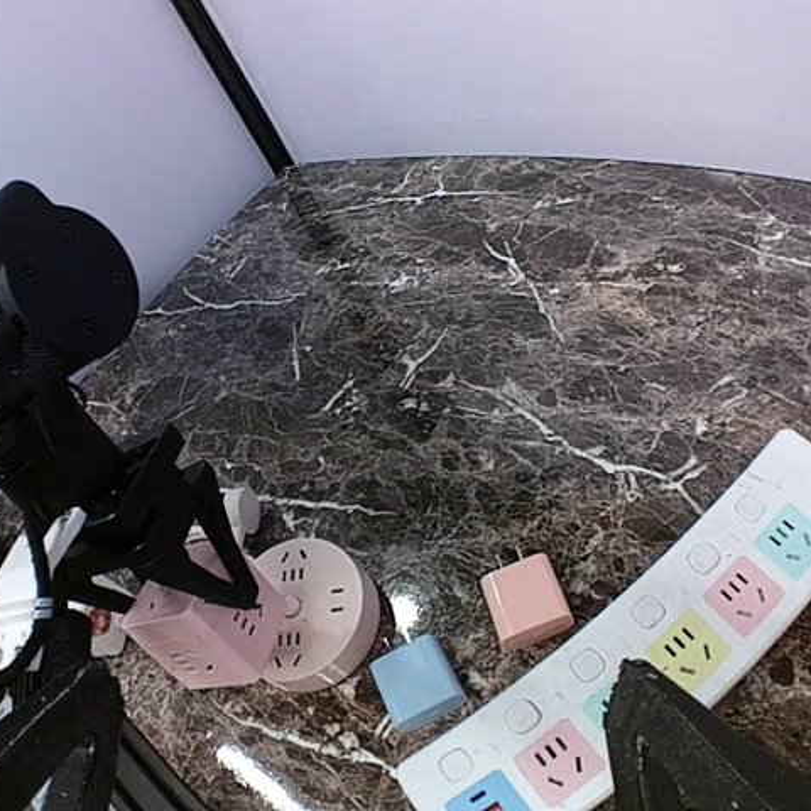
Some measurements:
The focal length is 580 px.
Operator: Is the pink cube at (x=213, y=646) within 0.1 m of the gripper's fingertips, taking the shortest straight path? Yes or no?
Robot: No.
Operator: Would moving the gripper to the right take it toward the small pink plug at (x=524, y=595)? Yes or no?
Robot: Yes.
